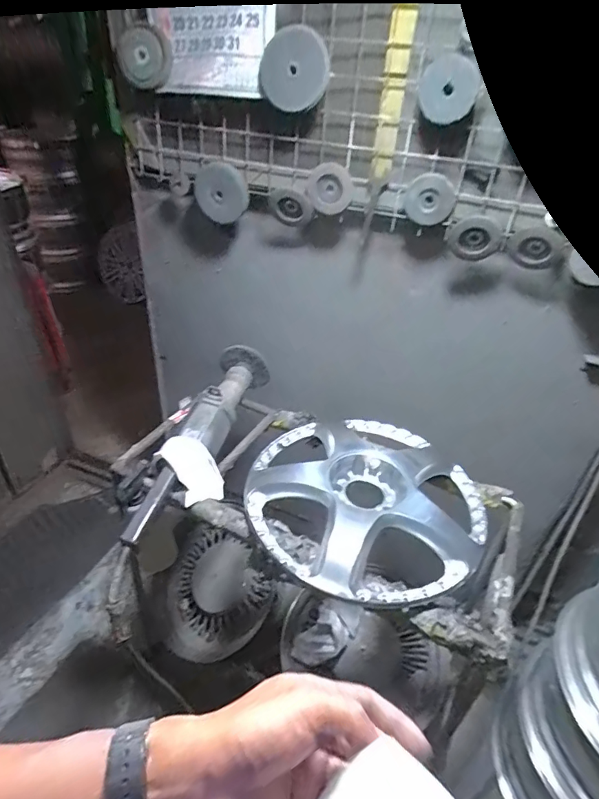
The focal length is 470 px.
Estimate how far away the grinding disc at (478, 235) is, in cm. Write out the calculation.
Edge pixels: (447, 238), (503, 238)
True size ≈ 10.9 cm
Size in pixels = 503 - 447 = 56 px
Depth = focal length · true size / size in pixels = 470 · 10.9 / 56 = 91.5 cm
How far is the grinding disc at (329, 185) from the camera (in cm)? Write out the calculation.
Edge pixels: (329, 162), (329, 216)
True size ≈ 11.3 cm
Size in pixels = 216 - 162 = 54 px
Depth = focal length · true size / size in pixels = 470 · 11.3 / 54 = 98.4 cm
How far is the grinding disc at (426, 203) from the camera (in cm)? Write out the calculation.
Edge pixels: (429, 172), (429, 227)
True size ≈ 10.6 cm
Size in pixels = 227 - 172 = 55 px
Depth = focal length · true size / size in pixels = 470 · 10.6 / 55 = 90.6 cm
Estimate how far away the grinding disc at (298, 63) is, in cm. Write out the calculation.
Edge pixels: (295, 23), (295, 113)
True size ≈ 17.0 cm
Size in pixels = 113 - 23 = 90 px
Depth = focal length · true size / size in pixels = 470 · 17.0 / 90 = 88.8 cm
